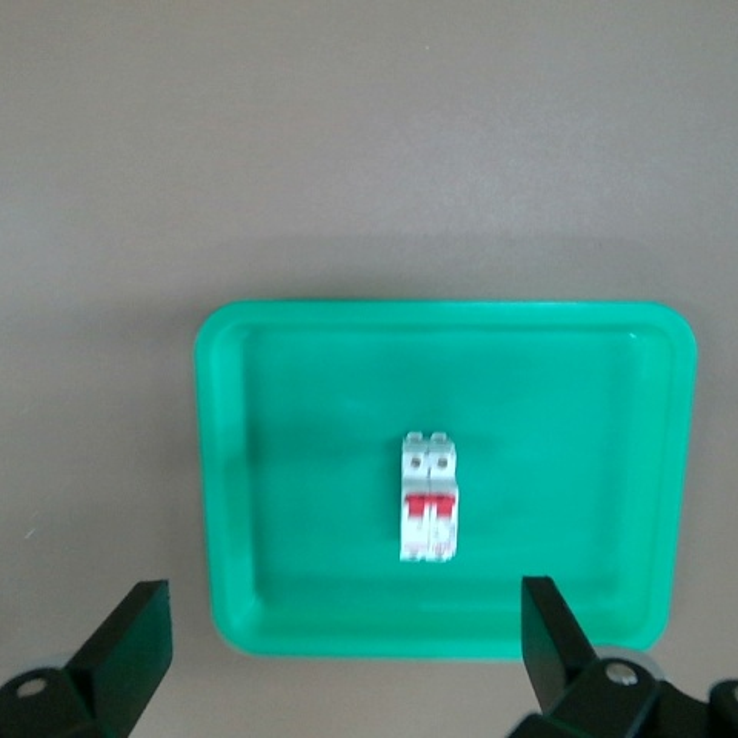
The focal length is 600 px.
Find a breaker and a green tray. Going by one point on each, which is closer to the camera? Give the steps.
Breaker: pixel (429, 494), depth ≈ 37.3 cm
Green tray: pixel (245, 463), depth ≈ 43.7 cm
Compare the depths: 37.3 < 43.7
Answer: breaker
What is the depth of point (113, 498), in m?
0.450
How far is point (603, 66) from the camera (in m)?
0.380
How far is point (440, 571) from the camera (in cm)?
45.6
